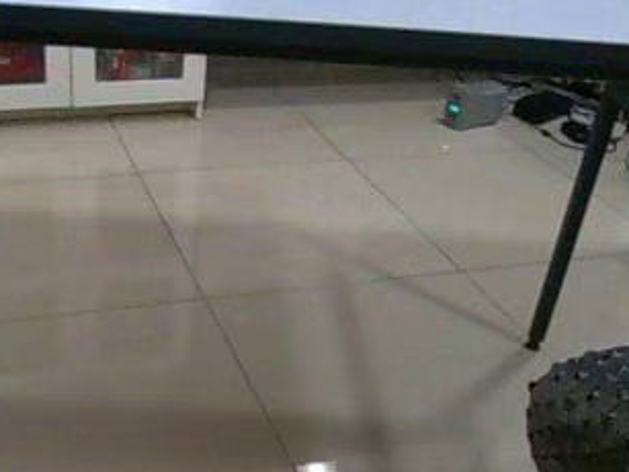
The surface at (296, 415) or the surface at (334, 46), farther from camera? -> surface at (296, 415)
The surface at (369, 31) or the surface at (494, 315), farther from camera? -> surface at (494, 315)
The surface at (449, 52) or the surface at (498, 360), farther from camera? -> surface at (498, 360)
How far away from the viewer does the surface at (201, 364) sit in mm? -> 1239
